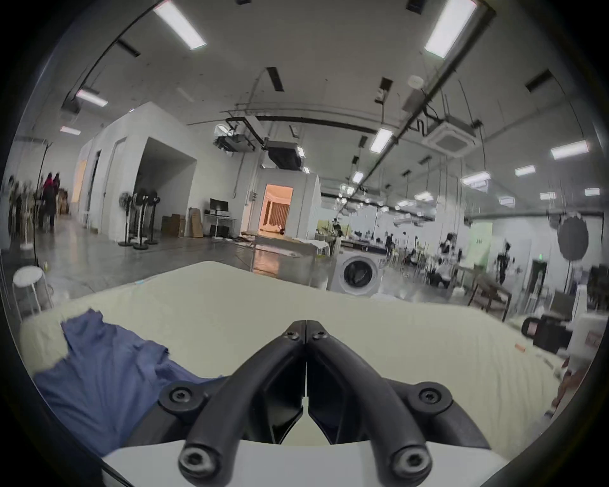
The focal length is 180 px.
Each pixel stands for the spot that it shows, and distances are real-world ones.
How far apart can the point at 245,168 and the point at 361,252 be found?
5.82m

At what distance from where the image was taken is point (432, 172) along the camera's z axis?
624.3cm

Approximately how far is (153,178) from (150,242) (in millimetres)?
3204

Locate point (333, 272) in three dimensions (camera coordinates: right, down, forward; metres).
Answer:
(0.335, 0.327, 2.054)

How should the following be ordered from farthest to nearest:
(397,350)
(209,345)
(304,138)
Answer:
(304,138) > (397,350) > (209,345)

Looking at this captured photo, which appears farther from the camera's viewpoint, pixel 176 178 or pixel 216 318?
pixel 176 178

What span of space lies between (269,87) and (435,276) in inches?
294.74

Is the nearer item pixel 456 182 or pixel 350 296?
pixel 350 296

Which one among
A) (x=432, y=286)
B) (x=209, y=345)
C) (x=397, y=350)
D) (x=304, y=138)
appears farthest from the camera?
(x=304, y=138)

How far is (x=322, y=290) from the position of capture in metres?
0.96

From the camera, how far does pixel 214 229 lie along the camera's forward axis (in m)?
5.38

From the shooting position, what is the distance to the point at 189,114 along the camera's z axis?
5.54 m

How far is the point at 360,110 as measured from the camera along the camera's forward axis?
463.9cm

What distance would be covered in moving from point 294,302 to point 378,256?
1503 millimetres

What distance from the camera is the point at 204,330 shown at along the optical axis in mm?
408

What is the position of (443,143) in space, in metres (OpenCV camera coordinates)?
(2.870, -2.087, 2.601)

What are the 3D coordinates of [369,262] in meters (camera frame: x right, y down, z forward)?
(0.747, 0.218, 1.976)

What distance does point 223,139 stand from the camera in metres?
4.99

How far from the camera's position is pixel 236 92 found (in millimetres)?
4522

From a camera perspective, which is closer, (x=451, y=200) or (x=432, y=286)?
(x=432, y=286)

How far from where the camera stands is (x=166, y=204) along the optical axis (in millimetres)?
4394

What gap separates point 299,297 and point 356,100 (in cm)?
606.8

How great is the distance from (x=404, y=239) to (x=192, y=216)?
8.47 metres
